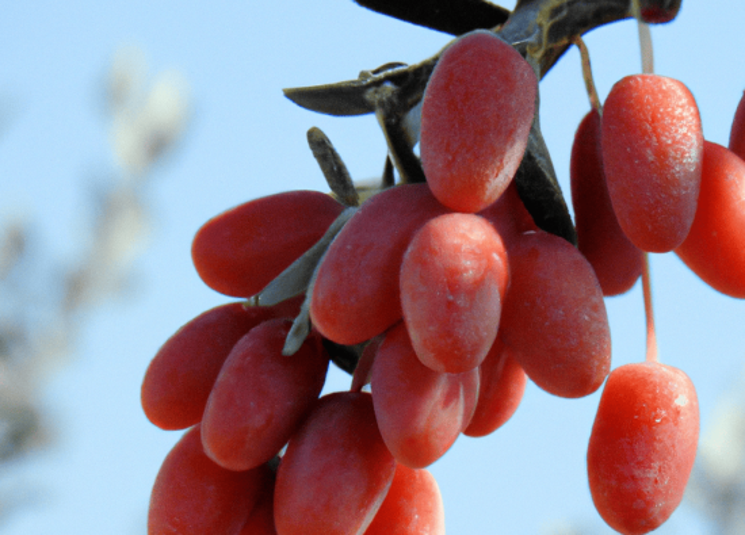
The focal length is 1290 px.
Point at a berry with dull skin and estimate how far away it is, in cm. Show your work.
Location: (476, 121)
Edges: (461, 210), (491, 31)
Apparent size = √((491 - 461)² + (210 - 31)²) = 181 px
Real size ≈ 1.4 cm
Distance = focal length · real size / apparent size = 1290 · 1.4 / 181 = 10.0 cm
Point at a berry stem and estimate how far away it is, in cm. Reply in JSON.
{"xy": [649, 313], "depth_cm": 11.3}
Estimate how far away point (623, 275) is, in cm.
11.3
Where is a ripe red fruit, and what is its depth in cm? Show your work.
Location: (599, 214)
Edges: (580, 123), (618, 293)
Apparent size = √((618 - 580)² + (293 - 123)²) = 174 px
Real size ≈ 1.5 cm
Distance = focal length · real size / apparent size = 1290 · 1.5 / 174 = 11.1 cm
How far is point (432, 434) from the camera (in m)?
0.099
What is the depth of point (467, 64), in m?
0.100
